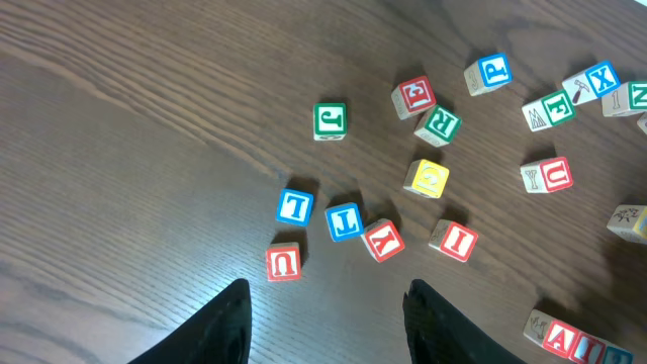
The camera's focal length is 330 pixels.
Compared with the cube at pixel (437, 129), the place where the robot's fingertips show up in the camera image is lower.
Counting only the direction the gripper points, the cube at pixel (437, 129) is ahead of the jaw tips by 237 millimetres.
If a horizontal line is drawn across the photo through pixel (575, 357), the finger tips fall above it.
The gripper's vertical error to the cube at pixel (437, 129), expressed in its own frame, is 22 millimetres down.
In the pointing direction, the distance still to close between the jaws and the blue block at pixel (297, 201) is 197 millimetres.
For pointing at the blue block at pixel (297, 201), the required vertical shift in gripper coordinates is down.
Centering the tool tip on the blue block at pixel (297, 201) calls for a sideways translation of 26 millimetres left.
